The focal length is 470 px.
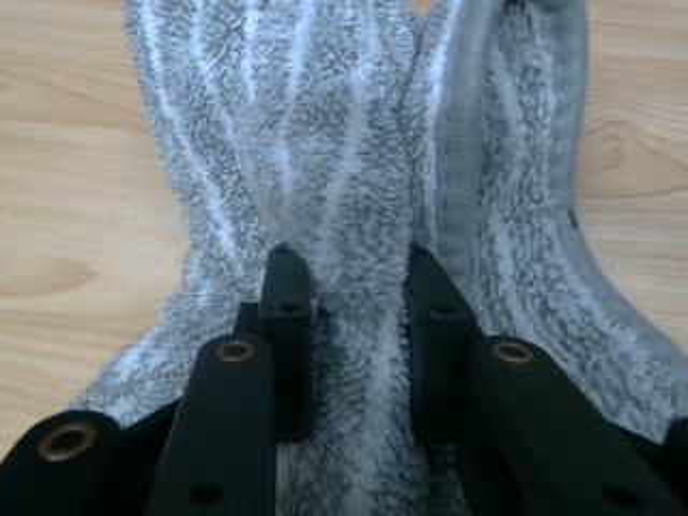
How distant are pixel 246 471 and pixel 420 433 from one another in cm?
4.0

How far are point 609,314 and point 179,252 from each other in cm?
10.6

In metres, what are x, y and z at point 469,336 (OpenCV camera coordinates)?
(0.020, 0.013, 0.078)

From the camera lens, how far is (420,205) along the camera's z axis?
100mm

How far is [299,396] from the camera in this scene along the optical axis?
77 millimetres

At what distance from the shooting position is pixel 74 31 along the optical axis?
17.0cm

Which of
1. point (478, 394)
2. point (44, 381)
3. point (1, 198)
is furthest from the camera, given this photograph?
point (1, 198)

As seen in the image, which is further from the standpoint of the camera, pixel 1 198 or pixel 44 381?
pixel 1 198

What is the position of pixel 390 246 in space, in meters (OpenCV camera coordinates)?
(0.009, -0.002, 0.091)

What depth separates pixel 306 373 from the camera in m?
0.077

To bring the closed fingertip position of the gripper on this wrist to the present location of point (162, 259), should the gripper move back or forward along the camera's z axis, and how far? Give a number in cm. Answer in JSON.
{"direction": "forward", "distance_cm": 2.0}

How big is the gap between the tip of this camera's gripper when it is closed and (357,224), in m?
0.025

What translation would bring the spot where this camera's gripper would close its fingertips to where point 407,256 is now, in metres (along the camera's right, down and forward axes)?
(0.014, -0.007, -0.020)

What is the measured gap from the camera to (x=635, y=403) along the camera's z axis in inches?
3.43

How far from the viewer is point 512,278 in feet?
0.336

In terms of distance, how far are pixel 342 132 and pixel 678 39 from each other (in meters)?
0.126

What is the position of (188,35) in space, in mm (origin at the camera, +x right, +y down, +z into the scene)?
(-40, -58, 117)

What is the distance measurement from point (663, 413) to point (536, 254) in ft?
0.117

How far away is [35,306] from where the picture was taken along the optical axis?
0.128m

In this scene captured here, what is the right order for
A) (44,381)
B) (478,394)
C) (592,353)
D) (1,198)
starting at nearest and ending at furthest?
(478,394)
(592,353)
(44,381)
(1,198)

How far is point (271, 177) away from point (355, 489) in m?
0.062

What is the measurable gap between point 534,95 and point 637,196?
0.048 meters

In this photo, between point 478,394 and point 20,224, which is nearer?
point 478,394

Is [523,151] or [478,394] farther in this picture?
[523,151]

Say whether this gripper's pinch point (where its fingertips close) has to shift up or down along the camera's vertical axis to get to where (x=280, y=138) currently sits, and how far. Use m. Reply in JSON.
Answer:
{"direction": "up", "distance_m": 0.032}

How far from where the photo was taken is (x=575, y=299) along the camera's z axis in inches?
3.87

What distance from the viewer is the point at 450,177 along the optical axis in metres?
0.102
